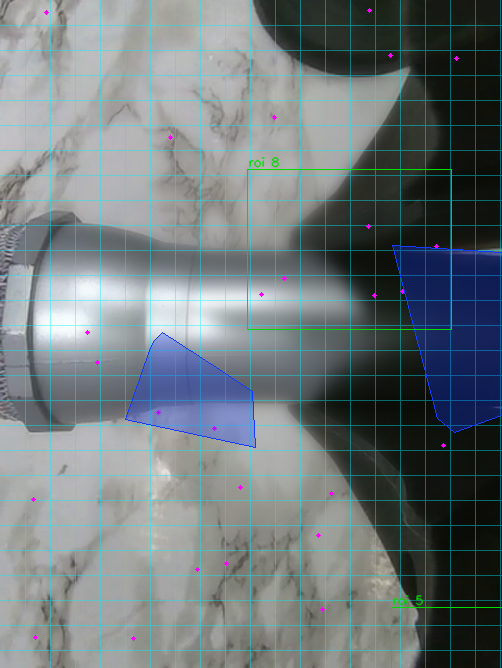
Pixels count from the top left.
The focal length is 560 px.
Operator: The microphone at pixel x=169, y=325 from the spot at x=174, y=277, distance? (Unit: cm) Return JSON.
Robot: {"result_cm": 1.0}
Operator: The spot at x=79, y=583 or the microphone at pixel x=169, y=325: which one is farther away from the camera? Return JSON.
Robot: {"result": "spot at x=79, y=583"}
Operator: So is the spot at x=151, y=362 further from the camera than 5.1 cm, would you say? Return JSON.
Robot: {"result": true}
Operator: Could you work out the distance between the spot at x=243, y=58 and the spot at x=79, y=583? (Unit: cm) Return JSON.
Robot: {"result_cm": 26.8}
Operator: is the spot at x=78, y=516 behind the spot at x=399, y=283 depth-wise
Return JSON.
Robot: {"result": true}
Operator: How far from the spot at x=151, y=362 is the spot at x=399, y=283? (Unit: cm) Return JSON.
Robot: {"result_cm": 5.1}
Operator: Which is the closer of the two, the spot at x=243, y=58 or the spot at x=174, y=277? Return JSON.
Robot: {"result": "spot at x=174, y=277"}
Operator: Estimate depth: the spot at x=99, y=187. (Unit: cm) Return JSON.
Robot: {"result_cm": 27.6}
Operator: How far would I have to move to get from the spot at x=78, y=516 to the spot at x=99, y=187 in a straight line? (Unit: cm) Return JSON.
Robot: {"result_cm": 15.7}
